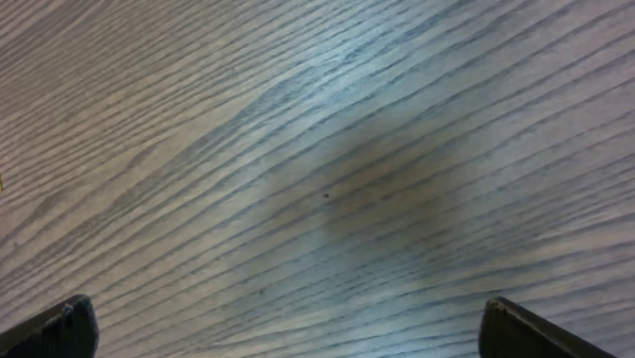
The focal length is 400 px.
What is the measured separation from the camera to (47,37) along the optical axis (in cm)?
21.9

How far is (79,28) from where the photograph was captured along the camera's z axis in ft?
0.707

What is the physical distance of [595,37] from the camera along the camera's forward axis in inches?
7.21

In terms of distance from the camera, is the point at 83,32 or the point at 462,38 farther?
the point at 83,32

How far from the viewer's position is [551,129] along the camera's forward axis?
19.0 cm

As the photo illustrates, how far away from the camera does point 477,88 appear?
0.192 m

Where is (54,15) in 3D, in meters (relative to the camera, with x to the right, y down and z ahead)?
(-0.153, -0.095, 0.217)

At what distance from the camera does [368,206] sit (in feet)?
0.676

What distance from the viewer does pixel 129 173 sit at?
222mm

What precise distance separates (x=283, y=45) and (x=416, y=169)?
0.300 ft

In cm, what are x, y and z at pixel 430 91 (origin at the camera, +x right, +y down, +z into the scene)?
(5.4, -4.2, 19.5)

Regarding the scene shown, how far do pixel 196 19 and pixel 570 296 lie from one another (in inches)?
9.13

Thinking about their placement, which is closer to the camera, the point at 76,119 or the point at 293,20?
the point at 293,20

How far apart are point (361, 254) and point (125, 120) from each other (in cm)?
15.1

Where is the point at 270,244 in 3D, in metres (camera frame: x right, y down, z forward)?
(-0.026, 0.036, 0.216)

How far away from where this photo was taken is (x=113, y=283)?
0.765 ft

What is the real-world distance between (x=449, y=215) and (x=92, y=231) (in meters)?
0.203

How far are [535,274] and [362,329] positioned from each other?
0.089 metres

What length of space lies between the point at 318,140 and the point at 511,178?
0.094 m

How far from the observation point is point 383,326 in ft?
0.699

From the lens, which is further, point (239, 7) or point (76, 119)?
point (76, 119)
